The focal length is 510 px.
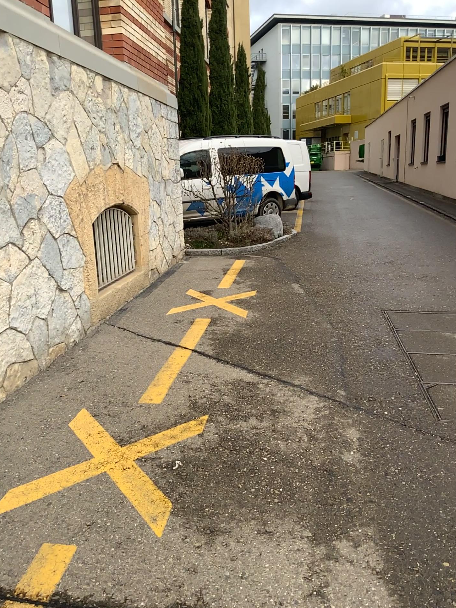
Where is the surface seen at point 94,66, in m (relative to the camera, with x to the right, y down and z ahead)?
(-1.13, -2.00, 4.29)

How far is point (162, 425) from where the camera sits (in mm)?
2971

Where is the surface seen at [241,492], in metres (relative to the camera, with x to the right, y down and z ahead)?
(0.06, 0.87, 2.37)

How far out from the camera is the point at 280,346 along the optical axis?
13.8 feet

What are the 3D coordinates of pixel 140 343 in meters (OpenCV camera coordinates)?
(-0.73, 0.33, 4.26)

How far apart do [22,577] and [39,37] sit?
3366 mm

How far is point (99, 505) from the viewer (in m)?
2.30

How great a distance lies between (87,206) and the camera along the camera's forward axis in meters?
4.43

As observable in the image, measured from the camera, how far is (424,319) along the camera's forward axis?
4735mm

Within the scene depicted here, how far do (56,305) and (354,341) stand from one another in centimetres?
240

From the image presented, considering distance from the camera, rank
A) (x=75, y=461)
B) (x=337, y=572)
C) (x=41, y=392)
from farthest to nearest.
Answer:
(x=41, y=392) > (x=75, y=461) > (x=337, y=572)

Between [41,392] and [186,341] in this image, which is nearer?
[41,392]

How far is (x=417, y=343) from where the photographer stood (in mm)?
4188

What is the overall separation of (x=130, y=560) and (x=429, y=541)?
1.18 metres

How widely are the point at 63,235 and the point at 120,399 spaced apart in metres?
1.46

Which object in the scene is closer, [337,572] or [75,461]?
[337,572]

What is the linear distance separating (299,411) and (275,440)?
38 centimetres

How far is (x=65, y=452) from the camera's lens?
2687 mm

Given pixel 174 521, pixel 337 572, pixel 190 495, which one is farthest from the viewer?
pixel 190 495

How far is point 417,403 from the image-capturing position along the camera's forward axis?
3.21m

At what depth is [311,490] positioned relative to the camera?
237cm

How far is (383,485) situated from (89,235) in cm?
318

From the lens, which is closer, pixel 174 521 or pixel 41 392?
pixel 174 521
